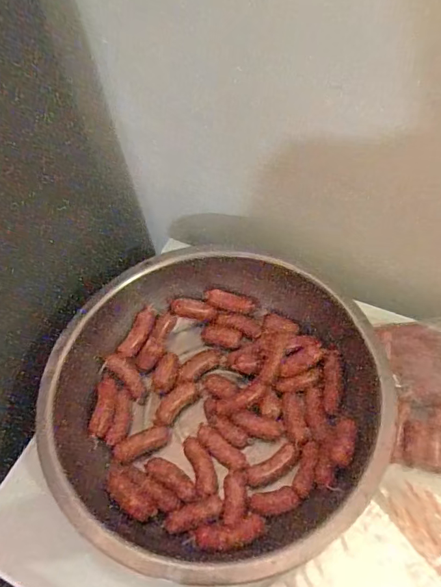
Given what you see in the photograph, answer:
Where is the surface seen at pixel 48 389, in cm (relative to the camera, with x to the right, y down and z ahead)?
(-23.2, 13.0, 61.5)

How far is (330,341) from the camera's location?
2.267ft

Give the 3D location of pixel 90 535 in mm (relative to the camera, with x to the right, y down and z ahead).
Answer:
(-146, 272, 511)

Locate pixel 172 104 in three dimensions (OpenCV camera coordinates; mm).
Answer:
(-83, -331, 794)

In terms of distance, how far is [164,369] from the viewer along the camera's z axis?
0.74m

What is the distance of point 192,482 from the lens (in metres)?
0.64

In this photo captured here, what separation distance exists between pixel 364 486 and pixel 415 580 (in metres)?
0.16

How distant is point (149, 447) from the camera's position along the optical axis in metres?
0.67

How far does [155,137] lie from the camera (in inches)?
32.20

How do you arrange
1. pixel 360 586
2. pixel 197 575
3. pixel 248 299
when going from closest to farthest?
1. pixel 197 575
2. pixel 360 586
3. pixel 248 299

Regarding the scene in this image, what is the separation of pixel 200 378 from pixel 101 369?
0.508 ft

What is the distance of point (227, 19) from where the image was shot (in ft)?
2.40

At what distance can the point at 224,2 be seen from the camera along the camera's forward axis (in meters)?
0.71

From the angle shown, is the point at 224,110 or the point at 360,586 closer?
the point at 360,586

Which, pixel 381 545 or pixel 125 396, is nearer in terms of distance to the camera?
pixel 381 545

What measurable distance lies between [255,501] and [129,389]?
0.26m

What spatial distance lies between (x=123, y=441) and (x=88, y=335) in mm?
168

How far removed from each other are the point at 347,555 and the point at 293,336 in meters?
0.30

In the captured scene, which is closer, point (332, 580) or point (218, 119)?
point (332, 580)

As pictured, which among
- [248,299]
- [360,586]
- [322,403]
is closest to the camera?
[360,586]

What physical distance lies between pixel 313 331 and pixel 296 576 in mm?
329

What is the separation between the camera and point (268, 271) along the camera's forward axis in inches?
28.93

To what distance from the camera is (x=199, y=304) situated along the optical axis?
757 mm
